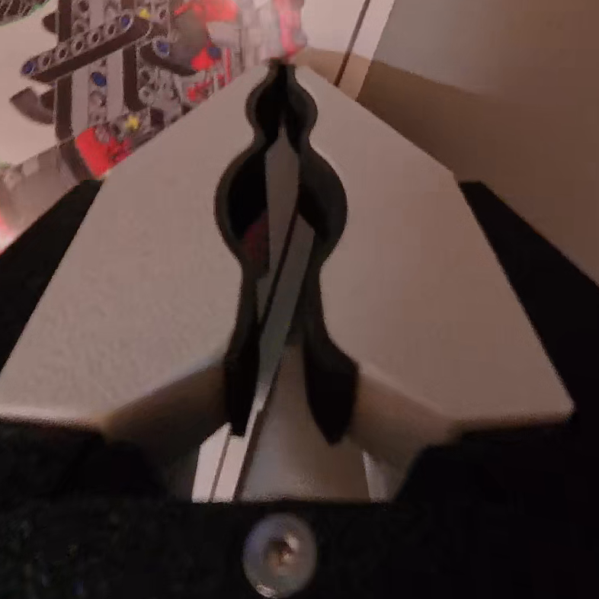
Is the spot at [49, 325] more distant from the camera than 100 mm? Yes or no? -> no
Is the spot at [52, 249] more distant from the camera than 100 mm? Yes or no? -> no
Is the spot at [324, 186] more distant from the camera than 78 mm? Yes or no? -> yes
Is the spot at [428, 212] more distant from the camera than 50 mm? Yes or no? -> yes
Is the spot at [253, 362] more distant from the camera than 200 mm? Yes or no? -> no
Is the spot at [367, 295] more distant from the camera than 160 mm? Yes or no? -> no
